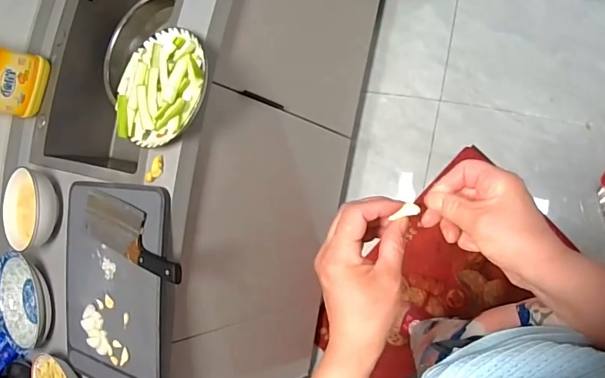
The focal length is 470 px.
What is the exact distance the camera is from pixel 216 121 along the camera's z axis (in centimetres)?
84.1

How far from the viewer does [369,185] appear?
1466mm

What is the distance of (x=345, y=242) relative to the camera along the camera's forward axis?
0.36 meters

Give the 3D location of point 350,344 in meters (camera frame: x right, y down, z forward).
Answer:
(0.036, 0.121, 0.354)

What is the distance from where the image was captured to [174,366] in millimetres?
825

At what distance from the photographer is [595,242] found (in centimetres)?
116.2

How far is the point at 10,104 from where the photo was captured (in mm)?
914

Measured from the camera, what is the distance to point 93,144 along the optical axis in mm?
1120

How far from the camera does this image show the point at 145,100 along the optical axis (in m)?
0.72

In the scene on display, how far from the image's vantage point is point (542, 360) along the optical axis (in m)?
0.30

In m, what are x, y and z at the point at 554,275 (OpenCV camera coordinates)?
(0.186, 0.061, 0.311)

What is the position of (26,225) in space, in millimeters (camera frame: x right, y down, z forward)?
(-594, 59, 883)

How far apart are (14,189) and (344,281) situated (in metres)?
0.88
